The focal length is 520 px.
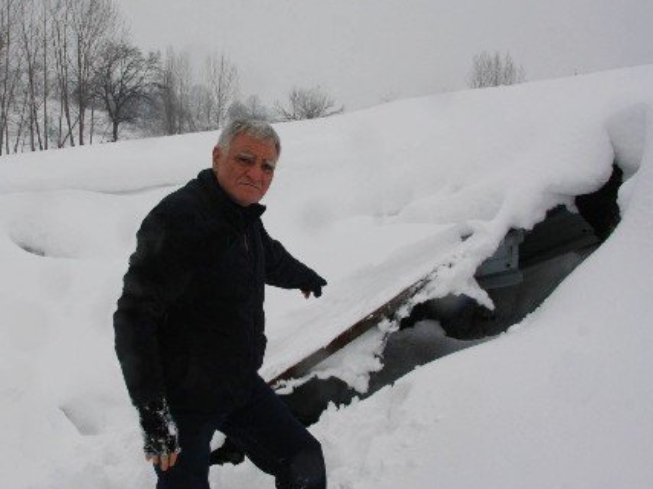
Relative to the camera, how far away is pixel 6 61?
60.2 ft

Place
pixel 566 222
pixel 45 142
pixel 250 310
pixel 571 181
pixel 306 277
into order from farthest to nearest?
pixel 45 142, pixel 566 222, pixel 571 181, pixel 306 277, pixel 250 310

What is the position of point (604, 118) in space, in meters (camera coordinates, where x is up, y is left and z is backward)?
(0.80, -1.74, -3.58)

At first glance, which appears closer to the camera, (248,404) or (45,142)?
(248,404)

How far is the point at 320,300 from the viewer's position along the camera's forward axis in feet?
11.2

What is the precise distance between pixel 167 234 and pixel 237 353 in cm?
47

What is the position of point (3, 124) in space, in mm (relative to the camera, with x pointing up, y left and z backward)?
(4687, 12557, -18745)

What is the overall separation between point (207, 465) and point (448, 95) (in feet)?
16.5

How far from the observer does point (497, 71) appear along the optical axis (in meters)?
38.1

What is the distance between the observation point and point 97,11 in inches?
830

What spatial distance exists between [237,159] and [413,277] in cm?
151

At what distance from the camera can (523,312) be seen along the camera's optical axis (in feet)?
12.5

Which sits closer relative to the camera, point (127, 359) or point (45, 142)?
point (127, 359)

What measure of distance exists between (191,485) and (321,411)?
1.25 m

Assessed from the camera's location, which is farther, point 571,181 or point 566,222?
point 566,222

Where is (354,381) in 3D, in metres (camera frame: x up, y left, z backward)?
(-0.72, -0.13, -2.78)

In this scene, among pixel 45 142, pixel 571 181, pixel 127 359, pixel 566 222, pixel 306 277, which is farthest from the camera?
pixel 45 142

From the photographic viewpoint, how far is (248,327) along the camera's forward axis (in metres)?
1.75

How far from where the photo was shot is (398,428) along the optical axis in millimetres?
2249

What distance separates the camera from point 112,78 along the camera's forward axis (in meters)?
24.2

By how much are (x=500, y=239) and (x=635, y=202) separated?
0.66m

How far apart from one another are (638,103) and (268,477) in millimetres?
3067

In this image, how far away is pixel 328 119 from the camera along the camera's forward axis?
22.1 ft
